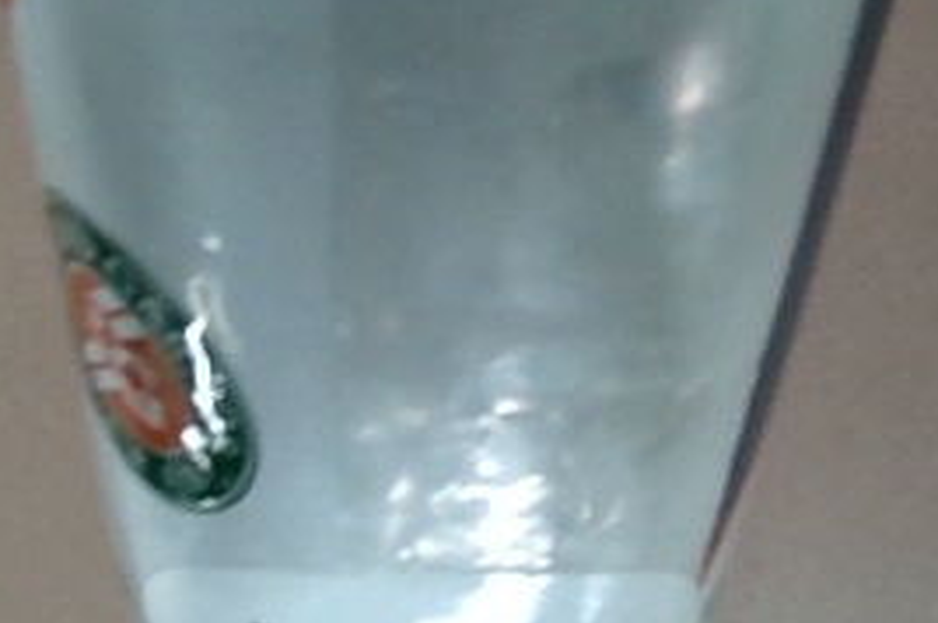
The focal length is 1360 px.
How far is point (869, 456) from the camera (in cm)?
22.2
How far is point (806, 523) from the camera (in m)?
0.23
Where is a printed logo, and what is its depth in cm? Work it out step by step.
Pixel: (176, 421)
Edges: (71, 208), (220, 505)
Span in pixels = sqrt((220 - 71)^2 + (505 - 208)^2) = 332 px
True span: about 2.8 cm
Distance from the camera = focal length * true span / span in pixels = 1360 * 2.8 / 332 = 11.5 cm
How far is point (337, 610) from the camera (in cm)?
12.0
